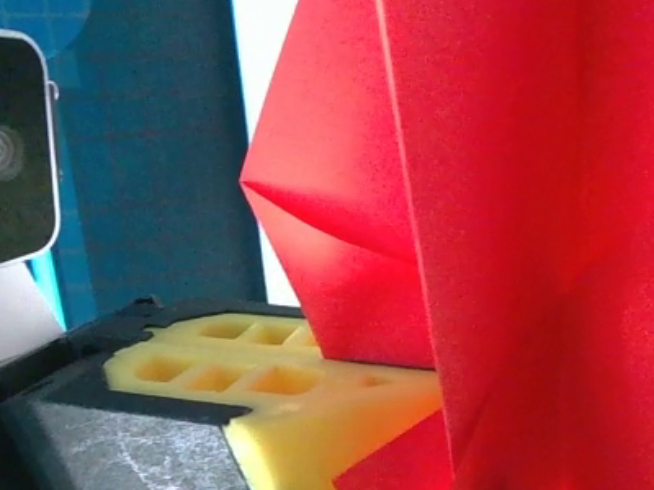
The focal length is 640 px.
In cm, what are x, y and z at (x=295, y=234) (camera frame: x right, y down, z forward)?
(-0.5, -0.2, 10.6)

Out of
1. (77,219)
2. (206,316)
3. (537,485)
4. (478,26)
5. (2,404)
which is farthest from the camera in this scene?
(77,219)

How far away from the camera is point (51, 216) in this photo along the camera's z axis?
14.2cm

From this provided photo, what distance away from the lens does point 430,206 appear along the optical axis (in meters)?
0.068

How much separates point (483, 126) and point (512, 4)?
13 millimetres

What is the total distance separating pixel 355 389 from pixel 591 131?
51 millimetres

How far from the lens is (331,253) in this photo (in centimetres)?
10.5

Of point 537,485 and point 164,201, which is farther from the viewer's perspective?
point 164,201

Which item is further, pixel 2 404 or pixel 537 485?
pixel 2 404

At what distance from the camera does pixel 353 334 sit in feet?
0.354

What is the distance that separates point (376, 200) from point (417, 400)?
32 millimetres

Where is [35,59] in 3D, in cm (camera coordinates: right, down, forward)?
(-5.7, -3.6, 13.4)

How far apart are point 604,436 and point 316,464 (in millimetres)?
42

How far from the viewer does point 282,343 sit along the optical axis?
12.0cm

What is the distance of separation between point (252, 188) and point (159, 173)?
586 mm

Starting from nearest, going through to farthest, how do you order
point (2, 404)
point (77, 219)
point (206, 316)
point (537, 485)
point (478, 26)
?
1. point (478, 26)
2. point (537, 485)
3. point (2, 404)
4. point (206, 316)
5. point (77, 219)

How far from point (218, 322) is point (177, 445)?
4.1 centimetres

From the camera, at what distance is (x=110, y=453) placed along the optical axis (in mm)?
100

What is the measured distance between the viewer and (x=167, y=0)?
65.3cm

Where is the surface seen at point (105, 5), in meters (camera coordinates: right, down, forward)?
(-0.206, -0.224, 0.641)

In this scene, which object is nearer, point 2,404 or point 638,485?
point 638,485

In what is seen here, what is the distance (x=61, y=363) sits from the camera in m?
0.130

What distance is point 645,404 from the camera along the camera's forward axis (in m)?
0.080
